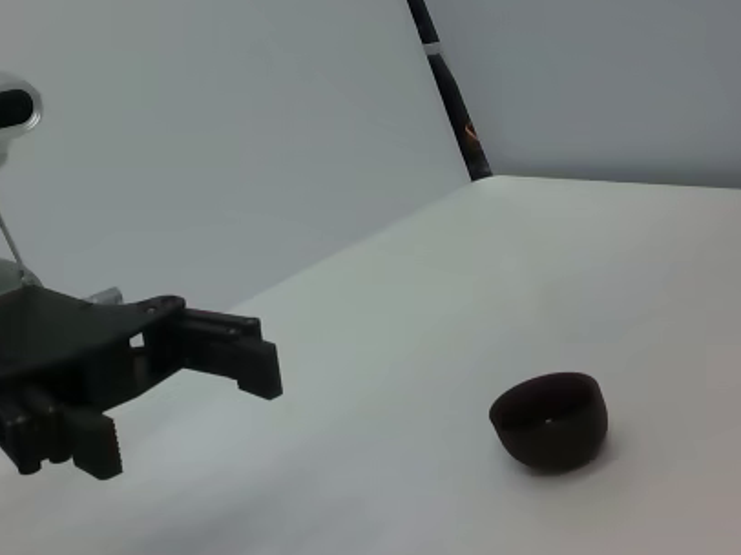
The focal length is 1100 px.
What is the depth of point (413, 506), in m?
0.52
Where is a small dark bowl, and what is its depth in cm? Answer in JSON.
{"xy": [550, 418], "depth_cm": 51.3}
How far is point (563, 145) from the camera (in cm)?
91.2
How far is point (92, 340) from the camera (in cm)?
45.4
